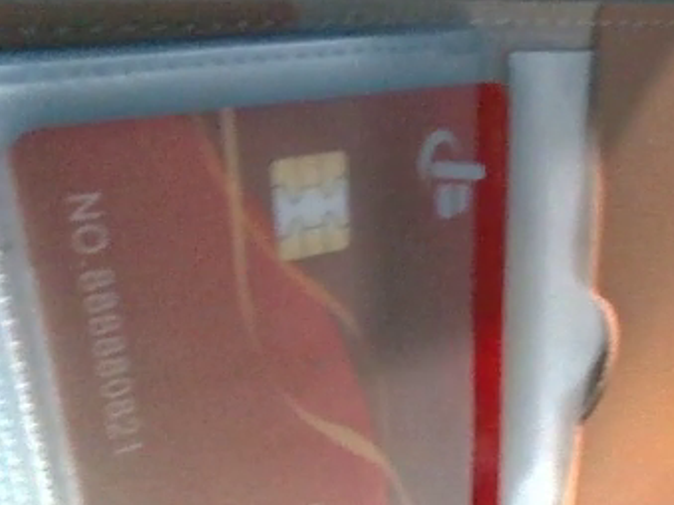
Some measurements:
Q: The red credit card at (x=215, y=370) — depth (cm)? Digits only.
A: 8.7
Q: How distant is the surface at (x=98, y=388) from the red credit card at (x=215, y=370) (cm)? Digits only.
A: 1.2
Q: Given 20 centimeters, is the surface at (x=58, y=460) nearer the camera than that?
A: Yes
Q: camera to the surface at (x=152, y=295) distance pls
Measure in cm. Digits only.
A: 8.1
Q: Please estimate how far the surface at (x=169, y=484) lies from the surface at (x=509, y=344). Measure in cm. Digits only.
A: 5.0
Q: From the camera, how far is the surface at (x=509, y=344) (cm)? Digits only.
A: 11.0
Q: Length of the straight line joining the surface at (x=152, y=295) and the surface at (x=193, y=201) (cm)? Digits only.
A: 1.0
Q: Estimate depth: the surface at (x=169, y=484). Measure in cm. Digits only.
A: 8.8
